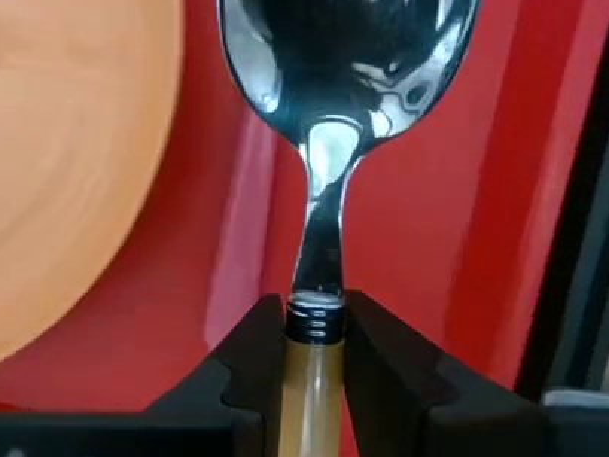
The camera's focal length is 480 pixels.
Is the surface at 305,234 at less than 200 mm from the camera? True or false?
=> True.
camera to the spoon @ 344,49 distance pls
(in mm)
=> Approximately 93 mm.
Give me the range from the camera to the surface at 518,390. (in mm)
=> Approximately 186 mm.
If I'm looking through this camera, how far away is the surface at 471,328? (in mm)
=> Approximately 186 mm.
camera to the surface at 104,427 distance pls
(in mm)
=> Approximately 33 mm.
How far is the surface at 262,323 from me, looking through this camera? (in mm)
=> Approximately 86 mm.
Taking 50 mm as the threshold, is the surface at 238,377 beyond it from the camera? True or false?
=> True.
